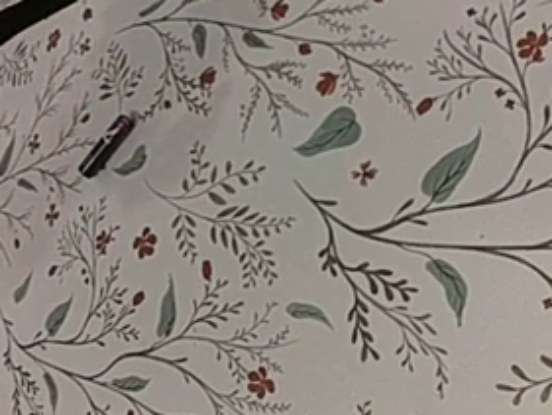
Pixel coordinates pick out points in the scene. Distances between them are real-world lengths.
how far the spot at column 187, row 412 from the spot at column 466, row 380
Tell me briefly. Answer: Looks like 5.5 inches.
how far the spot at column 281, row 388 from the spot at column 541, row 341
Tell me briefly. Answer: Looks like 4.4 inches.
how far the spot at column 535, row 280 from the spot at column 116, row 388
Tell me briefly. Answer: Looks like 8.7 inches.
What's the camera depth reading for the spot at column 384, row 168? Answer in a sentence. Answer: I'd say 10.9 inches.
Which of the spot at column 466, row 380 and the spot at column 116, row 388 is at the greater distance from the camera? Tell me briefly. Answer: The spot at column 116, row 388.
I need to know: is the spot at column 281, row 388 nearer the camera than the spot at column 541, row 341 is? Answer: no
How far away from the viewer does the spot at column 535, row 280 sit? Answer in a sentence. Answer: That's 9.0 inches.
